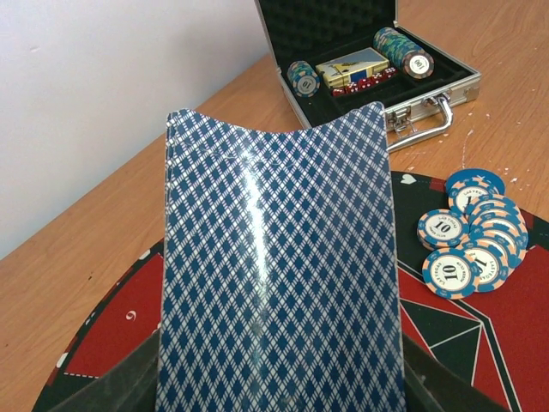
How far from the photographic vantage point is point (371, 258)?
73 millimetres

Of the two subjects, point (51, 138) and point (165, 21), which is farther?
point (165, 21)

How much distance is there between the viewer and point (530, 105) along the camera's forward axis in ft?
1.207

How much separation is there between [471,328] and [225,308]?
0.767 feet

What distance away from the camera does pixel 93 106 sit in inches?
20.10

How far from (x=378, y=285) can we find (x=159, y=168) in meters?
0.493

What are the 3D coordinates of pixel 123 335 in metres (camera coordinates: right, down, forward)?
(-0.144, 0.124, 0.323)

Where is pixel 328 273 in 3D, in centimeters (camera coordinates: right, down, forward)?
(1.3, 1.5, 7.4)

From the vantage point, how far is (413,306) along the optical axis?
0.848 feet

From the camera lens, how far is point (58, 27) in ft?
1.459

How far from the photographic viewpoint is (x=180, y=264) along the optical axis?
72 mm

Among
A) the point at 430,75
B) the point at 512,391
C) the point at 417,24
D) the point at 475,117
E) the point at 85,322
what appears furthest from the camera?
the point at 417,24

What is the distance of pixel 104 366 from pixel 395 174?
1.123 ft

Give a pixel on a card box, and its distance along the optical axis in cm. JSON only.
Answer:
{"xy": [351, 67], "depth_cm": 48.5}

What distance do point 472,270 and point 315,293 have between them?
23.1 centimetres

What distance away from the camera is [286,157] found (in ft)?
0.282

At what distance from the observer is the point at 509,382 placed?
209mm

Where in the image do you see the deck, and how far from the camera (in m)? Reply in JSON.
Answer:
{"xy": [279, 275], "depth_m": 0.074}

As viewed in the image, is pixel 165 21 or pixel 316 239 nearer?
pixel 316 239
